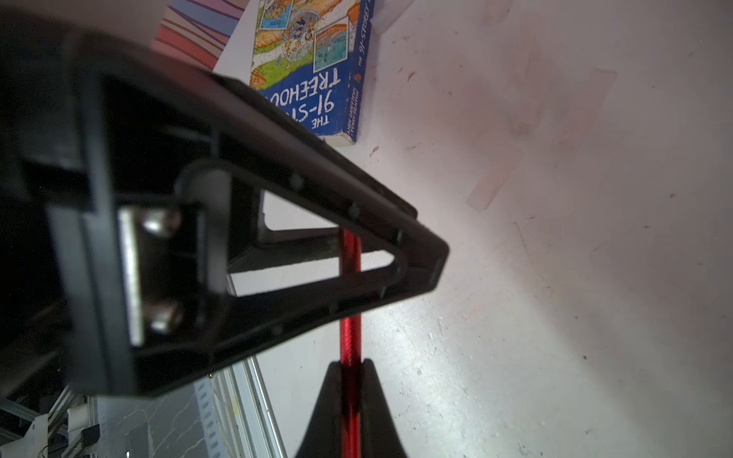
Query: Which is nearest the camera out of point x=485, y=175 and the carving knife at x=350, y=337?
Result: carving knife at x=350, y=337
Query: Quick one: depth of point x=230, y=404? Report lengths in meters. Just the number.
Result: 0.303
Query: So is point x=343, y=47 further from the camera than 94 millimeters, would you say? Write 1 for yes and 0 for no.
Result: 1
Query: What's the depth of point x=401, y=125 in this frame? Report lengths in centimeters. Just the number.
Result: 22.0
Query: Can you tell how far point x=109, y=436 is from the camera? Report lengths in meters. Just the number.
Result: 0.473
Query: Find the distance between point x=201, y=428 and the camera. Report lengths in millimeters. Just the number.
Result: 328
